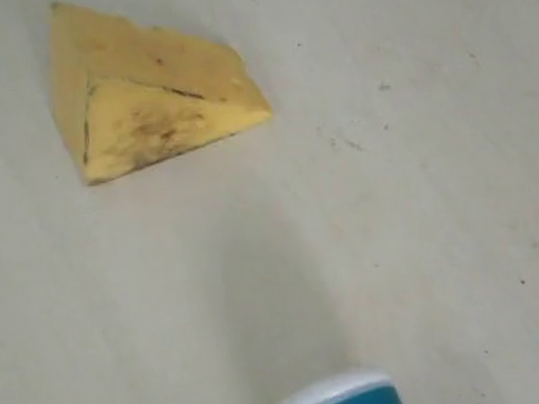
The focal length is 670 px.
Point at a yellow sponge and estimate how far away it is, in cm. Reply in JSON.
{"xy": [140, 95], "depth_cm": 20.3}
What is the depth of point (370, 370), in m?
0.19
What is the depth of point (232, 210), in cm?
22.7
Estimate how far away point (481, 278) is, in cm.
22.0
